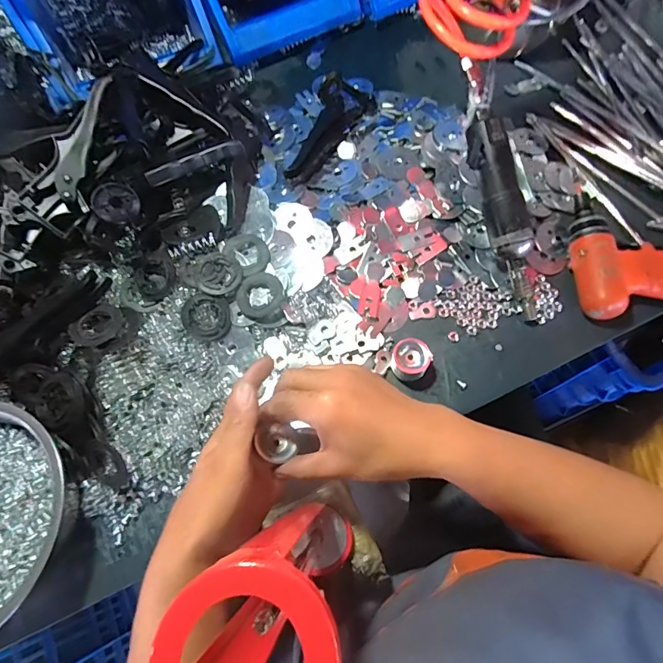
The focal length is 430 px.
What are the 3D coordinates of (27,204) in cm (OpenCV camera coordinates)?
(-29.7, -12.4, 42.0)

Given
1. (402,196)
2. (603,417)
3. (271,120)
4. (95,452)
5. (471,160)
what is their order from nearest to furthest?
(95,452)
(471,160)
(402,196)
(271,120)
(603,417)

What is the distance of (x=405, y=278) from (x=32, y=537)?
407 mm

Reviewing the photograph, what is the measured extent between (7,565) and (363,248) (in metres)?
0.422

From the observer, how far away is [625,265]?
0.428m

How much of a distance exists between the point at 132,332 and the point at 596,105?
620 millimetres

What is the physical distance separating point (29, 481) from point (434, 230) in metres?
0.457

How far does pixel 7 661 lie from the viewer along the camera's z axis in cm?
55.9

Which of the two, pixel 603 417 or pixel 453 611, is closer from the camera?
pixel 453 611

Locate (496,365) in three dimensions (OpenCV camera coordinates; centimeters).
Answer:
(16.6, 3.4, 43.1)

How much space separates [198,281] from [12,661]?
0.577 meters

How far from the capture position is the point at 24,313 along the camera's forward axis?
0.448m

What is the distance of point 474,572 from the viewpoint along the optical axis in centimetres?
28.9

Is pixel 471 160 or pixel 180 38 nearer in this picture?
pixel 471 160

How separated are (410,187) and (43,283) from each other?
0.410 metres

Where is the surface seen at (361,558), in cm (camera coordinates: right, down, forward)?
(2.4, 18.4, 34.8)

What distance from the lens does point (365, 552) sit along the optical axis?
34.9 cm

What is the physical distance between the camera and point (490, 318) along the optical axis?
448mm

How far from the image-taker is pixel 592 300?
0.426 meters

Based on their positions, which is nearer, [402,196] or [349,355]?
[349,355]

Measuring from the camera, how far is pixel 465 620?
254mm

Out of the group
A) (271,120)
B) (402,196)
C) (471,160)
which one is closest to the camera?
(471,160)

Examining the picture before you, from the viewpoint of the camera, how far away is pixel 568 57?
1.926 ft
